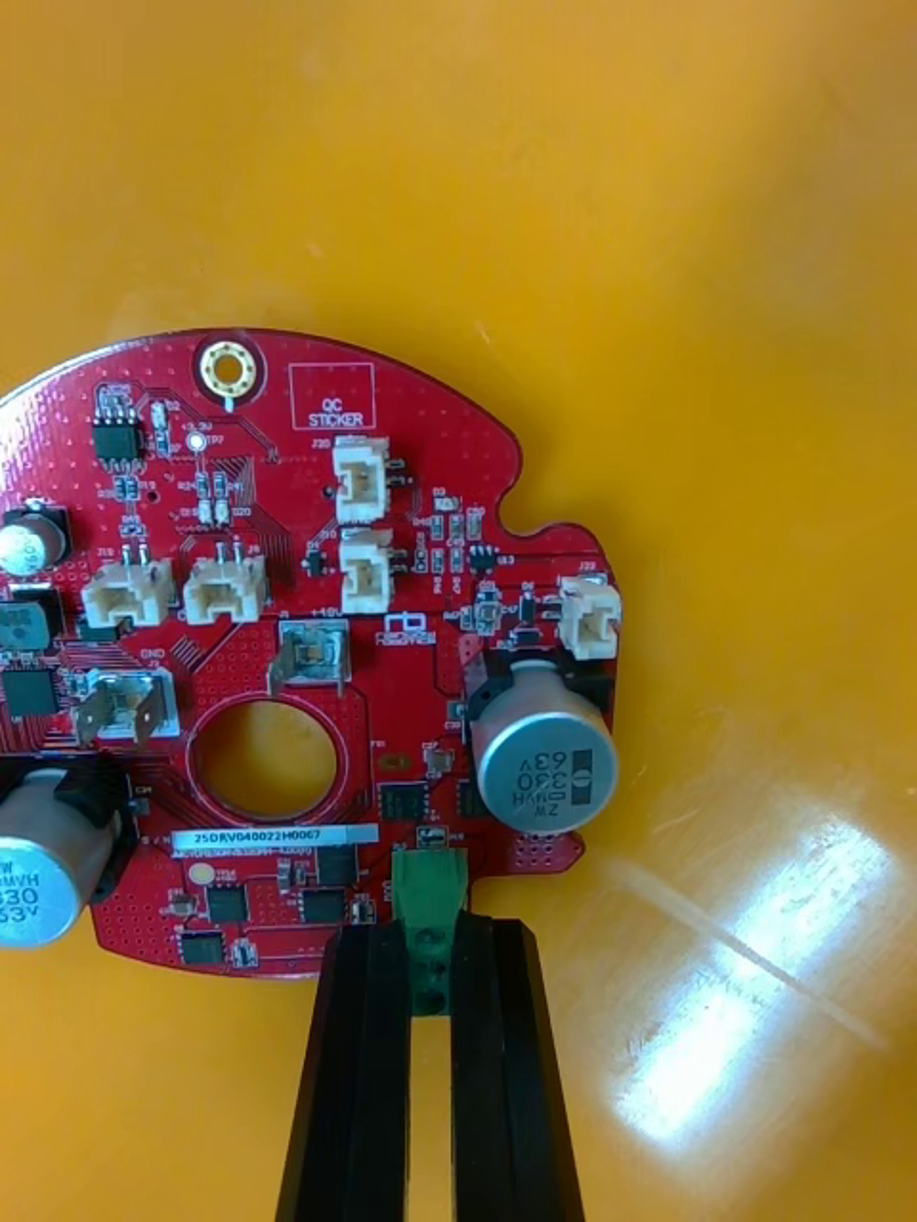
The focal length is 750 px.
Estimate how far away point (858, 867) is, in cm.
10.9
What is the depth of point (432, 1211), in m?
0.12
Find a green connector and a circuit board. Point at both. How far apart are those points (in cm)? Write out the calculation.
Green connector: at (430, 894), depth ≈ 10.0 cm
Circuit board: at (287, 632), depth ≈ 9.3 cm
Difference across the image ≈ 3.9 cm
Depth difference = 10.0 - 9.3 = 0.7 cm
Total distance = sqrt(difference across the image^2 + depth difference^2) = sqrt(3.9^2 + 0.7^2) = 4.0 cm
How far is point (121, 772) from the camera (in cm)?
9.7
